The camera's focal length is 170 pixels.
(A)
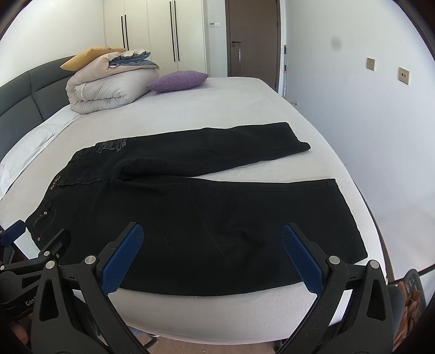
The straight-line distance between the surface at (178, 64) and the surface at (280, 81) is 179 centimetres.
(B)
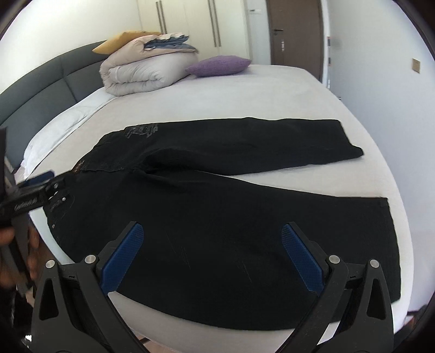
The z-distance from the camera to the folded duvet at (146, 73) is 91 centimetres.
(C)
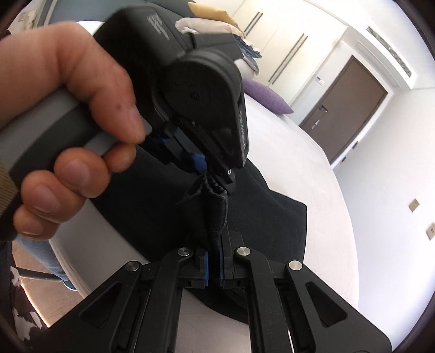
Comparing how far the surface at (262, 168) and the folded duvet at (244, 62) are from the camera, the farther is the folded duvet at (244, 62).
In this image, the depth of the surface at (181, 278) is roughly 6 centimetres.
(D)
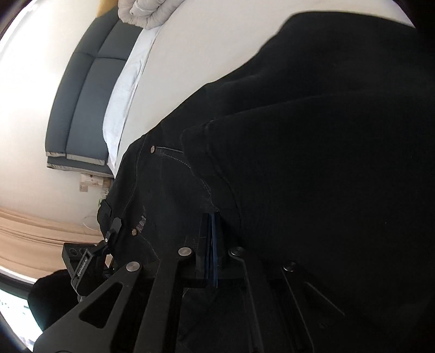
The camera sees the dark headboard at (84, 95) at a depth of 92 centimetres.
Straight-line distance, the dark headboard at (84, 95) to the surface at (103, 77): 21 centimetres.
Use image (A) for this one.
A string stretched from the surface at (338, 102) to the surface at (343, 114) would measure 14 centimetres.
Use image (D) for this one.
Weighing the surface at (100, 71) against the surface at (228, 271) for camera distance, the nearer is the surface at (228, 271).
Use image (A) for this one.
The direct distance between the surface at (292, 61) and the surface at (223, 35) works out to 120 centimetres.
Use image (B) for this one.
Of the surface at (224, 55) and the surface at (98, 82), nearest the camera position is the surface at (98, 82).
